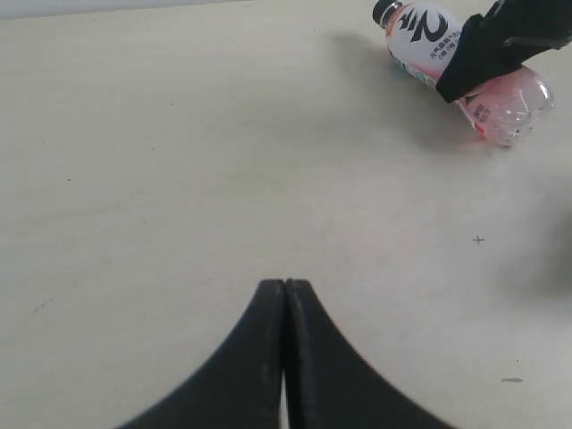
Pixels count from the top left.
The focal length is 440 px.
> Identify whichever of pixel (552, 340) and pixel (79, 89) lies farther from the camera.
pixel (79, 89)
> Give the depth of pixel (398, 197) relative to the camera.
approx. 14.6 inches
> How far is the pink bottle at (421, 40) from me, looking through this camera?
approx. 16.7 inches
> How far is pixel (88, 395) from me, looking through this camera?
approx. 10.3 inches
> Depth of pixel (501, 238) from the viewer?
approx. 13.8 inches
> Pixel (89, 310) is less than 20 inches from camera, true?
yes
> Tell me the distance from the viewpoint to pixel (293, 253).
approx. 13.0 inches
